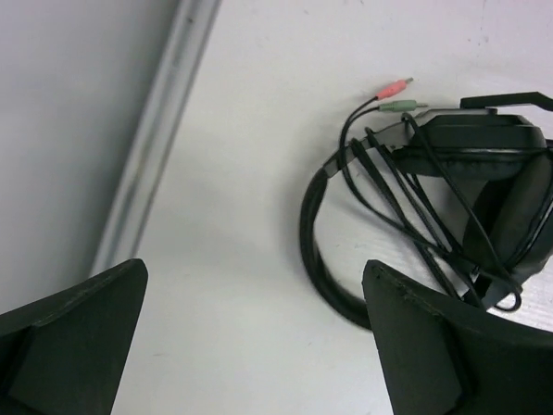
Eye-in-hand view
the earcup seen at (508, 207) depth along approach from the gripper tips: 68 mm.
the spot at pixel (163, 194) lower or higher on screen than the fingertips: Higher.
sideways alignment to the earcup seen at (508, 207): 162 mm to the right.
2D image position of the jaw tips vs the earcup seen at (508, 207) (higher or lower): Lower.
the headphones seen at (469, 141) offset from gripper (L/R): 135 mm to the right.
